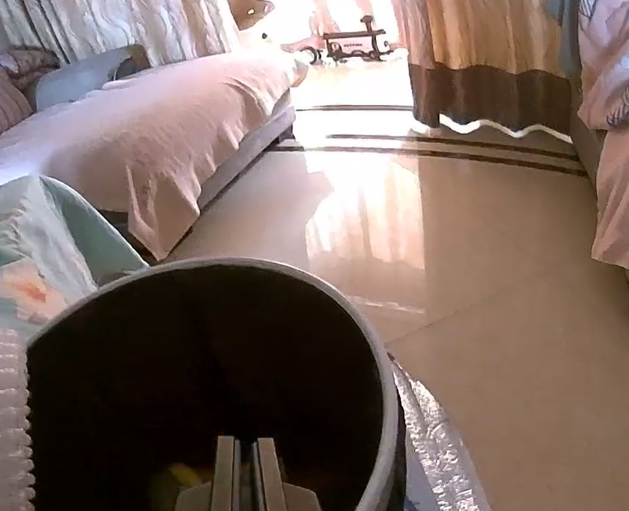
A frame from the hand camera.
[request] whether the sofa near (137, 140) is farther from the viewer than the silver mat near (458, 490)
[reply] yes
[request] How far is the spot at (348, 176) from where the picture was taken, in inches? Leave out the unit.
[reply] 57.1
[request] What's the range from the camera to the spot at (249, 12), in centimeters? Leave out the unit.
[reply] 286.8
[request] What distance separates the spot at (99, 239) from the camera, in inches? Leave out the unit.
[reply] 26.8
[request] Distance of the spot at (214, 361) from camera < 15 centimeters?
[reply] no
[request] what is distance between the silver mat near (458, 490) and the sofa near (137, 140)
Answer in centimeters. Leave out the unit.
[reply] 102.4
